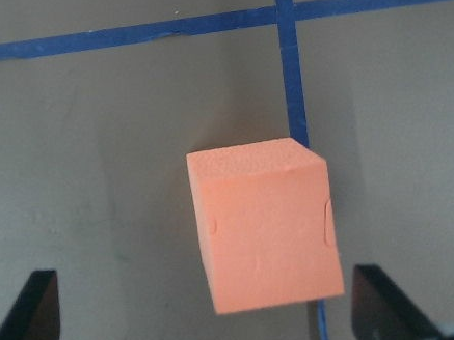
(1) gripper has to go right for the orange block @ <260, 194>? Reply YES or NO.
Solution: YES
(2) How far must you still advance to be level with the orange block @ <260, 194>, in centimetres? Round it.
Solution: 5 centimetres
